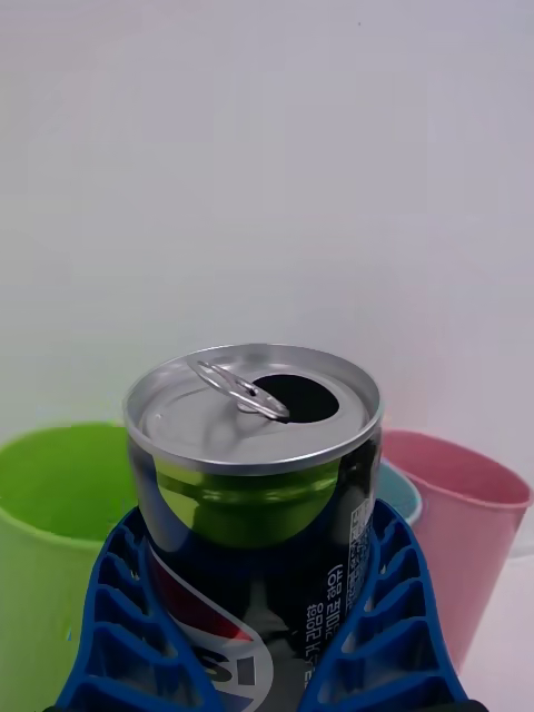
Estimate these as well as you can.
How far does the camera sit from point (94, 330)? Answer in cm.
Answer: 35.7
the camera and point (23, 478) more than 70 cm apart?
Answer: nope
What distance is point (186, 45) from the camera at? Answer in cm.
Answer: 33.9
What is the true 3D distance from point (23, 478) to point (404, 63)? Answer in cm.
Answer: 49.0
Along the viewing direction, how far away is point (231, 157)? Answer in cm.
Answer: 37.1
depth from camera for point (125, 329)
Answer in cm.
Answer: 36.7
How far back from the lens is point (404, 63)? Answer in cm.
Answer: 41.6
